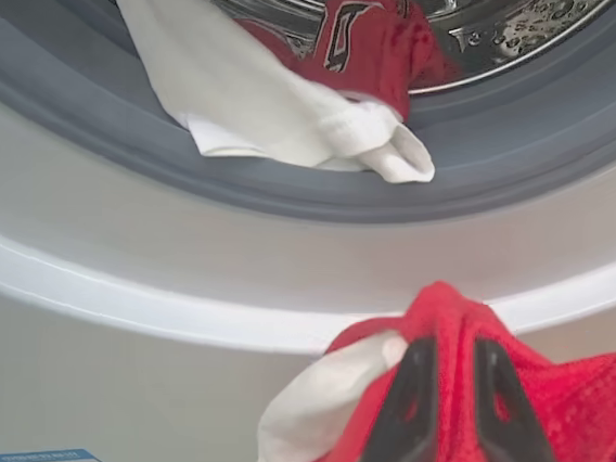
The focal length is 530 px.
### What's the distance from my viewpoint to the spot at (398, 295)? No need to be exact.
around 22 cm

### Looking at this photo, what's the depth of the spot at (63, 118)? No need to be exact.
around 20 cm

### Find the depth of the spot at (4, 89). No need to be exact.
around 20 cm

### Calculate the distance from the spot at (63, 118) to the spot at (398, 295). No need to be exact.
around 13 cm

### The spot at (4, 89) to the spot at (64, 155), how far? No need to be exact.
around 3 cm

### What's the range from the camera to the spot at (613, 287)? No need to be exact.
around 19 cm

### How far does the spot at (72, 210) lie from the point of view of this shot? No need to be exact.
around 23 cm

